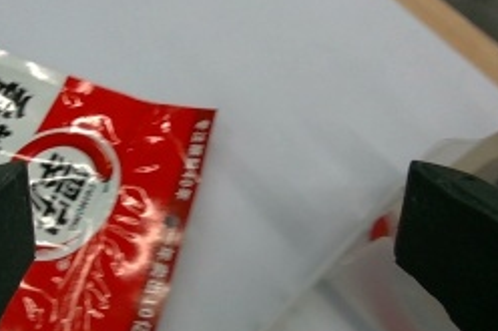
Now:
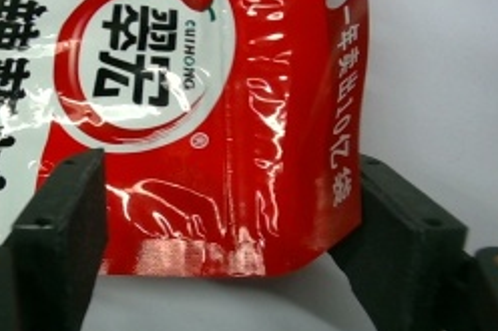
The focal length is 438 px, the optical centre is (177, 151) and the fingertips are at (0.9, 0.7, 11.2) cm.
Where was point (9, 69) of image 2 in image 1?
out of view
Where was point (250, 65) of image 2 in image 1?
[111, 233]
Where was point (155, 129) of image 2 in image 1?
[43, 247]
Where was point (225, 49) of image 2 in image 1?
[103, 214]
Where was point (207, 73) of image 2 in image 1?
[86, 225]
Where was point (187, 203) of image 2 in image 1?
[41, 300]
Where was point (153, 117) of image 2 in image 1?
[44, 238]
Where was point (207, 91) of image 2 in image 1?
[81, 236]
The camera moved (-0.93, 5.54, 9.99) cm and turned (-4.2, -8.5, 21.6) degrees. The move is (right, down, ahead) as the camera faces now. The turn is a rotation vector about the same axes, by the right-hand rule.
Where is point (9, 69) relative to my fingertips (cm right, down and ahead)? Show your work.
Match in image 1: out of view, so can't triangulate
Estimated depth ~ 15.1 cm
Right of the camera = (x - centre x) * depth / focal length = (9 - 177) * 15.1 / 438 = -5.8 cm
Down from the camera = (y - centre y) * depth / focal length = (69 - 151) * 15.1 / 438 = -2.8 cm
From the fingertips = (right, down, depth) - fingertips = (-5.8, -2.8, 15.1) - (0.9, 0.7, 11.2) = (-6.7, -3.5, 3.9) cm
Would closing now pinch that exact spot? no
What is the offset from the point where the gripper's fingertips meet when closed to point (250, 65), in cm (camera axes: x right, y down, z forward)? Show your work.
Match in image 1: (111, 233)
Lens distortion: small
With the camera's turn undone = (111, 233) rotated by (4.2, 8.5, -21.6) degrees = (204, 207)
Shift in y = 207 - 65 = 142 px
Pixels from centre = 207 - 151 = 56 px
Depth = (focal length * move down - pixels from centre * move ahead) / shift = (438 * 5.54 - 56 * 9.99) / 142 = (2426.52 - 559.44) / 142 = 1867.08 / 142 = 13.1 cm
Right of the camera = (x - centre x) * depth / focal length = (250 - 177) * 13.1 / 438 = 2.2 cm
Down from the camera = (y - centre y) * depth / focal length = (65 - 151) * 13.1 / 438 = -2.6 cm
From the fingertips = (right, down, depth) - fingertips = (2.2, -2.6, 13.1) - (0.9, 0.7, 11.2) = (1.3, -3.3, 1.9) cm
Would closing now pinch that exact spot? no
